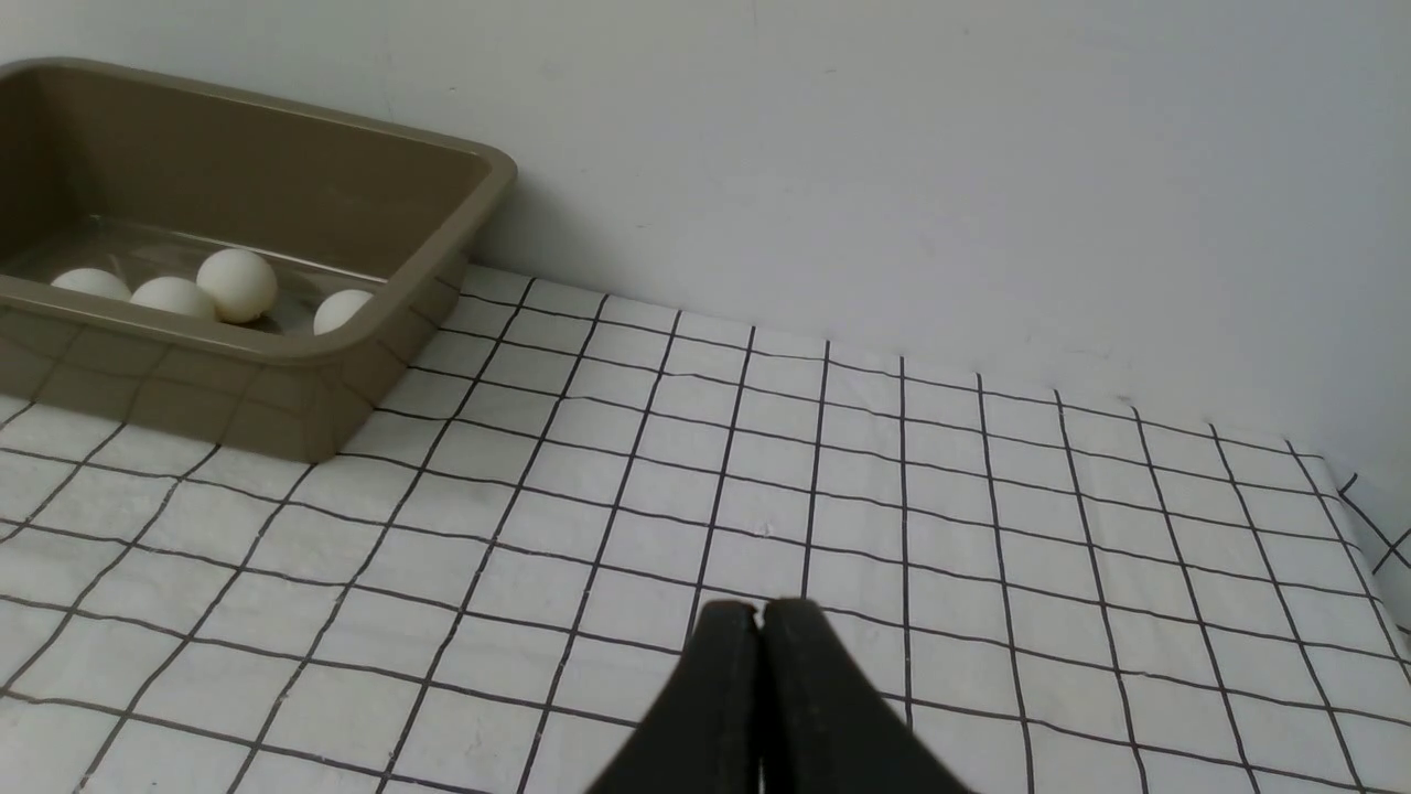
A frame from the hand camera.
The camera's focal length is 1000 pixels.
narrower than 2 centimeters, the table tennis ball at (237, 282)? No.
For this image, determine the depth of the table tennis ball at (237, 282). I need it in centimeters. 54.0 centimeters.
